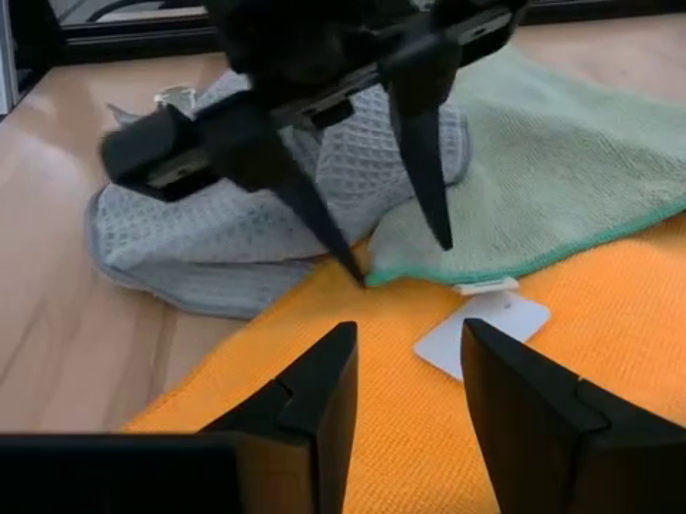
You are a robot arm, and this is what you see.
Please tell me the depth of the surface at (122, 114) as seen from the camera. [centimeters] 34.5 cm, roughly.
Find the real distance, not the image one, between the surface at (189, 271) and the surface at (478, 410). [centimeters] 17.6 cm or so.
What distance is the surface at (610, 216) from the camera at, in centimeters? I'd say 22.4 cm.
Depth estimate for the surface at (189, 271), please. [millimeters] 233 mm, roughly.
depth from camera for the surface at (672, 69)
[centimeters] About 40.4 cm from the camera.
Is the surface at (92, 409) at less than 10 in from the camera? Yes
